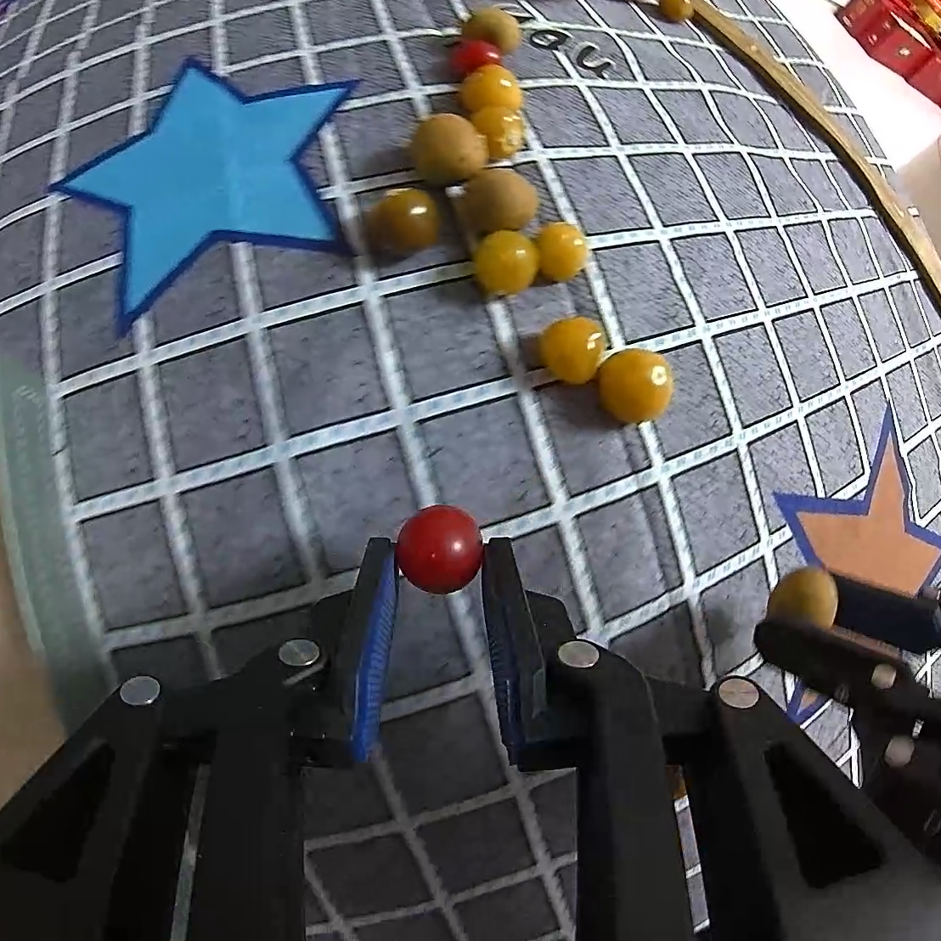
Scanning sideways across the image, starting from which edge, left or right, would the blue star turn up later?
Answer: right
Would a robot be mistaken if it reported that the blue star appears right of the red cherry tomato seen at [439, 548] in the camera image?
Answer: yes
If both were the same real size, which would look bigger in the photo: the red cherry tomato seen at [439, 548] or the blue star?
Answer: the red cherry tomato
